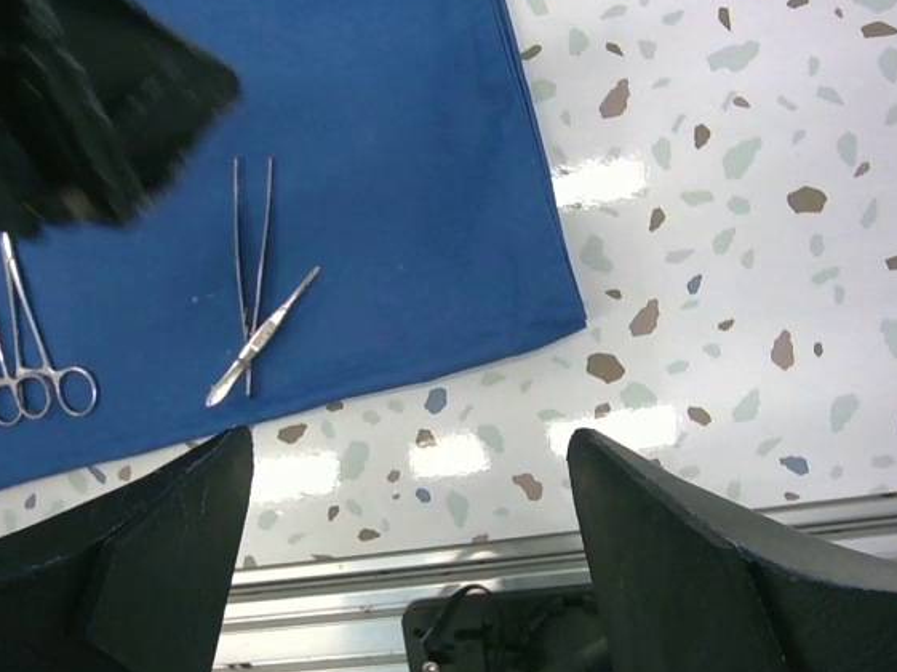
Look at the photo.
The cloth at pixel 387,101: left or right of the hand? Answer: left
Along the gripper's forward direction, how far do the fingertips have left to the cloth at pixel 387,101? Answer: 25.3 cm
